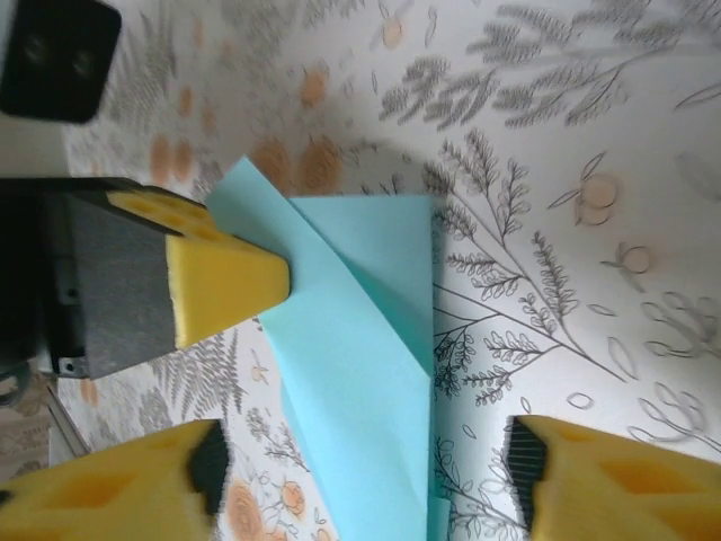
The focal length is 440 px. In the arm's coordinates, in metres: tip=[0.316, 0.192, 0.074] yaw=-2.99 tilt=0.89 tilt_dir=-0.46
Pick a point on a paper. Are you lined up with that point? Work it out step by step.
Paper: pixel (361, 339)
Spot straight below the gripper: (509, 386)
Gap right in the picture ≈ -0.042 m
Gap up in the picture ≈ 0.014 m
Picture right, in the arm's axes = (cos(yaw), sin(yaw)) = (cos(-2.99), sin(-2.99)) = (-0.989, -0.151)
Picture up, in the arm's axes = (-sin(yaw), cos(yaw)) = (0.151, -0.989)
Move = gap right * picture right + gap up * picture up = -0.042 * (-0.989, -0.151) + 0.014 * (0.151, -0.989) = (0.044, -0.008) m
Goal = tip + move = (0.316, 0.192) + (0.044, -0.008) = (0.360, 0.184) m
Length of the move = sqrt(0.044^2 + (-0.008)^2) = 0.045 m
Lined up (within 0.02 m)? 0.045 >= 0.02, so no
